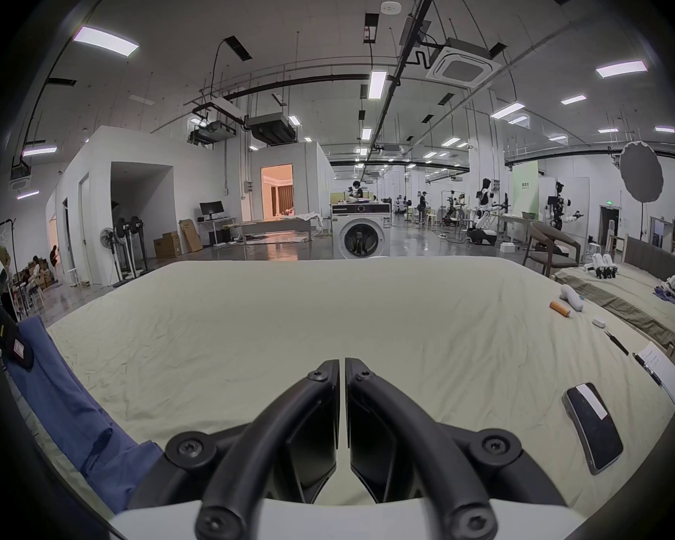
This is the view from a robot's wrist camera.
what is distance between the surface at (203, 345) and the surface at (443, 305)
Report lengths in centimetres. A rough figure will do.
58 centimeters.
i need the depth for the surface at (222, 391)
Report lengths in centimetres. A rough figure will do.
27 centimeters.
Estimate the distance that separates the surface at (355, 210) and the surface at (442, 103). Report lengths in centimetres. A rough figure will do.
830 centimeters.
